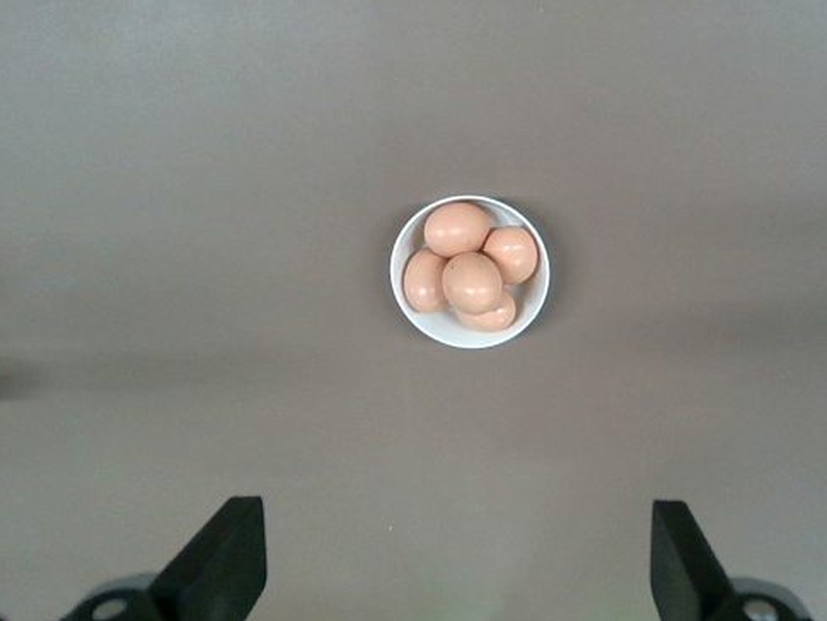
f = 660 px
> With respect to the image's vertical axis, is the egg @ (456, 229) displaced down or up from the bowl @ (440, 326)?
Up
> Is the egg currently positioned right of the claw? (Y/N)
N
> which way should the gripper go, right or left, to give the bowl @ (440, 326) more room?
Right
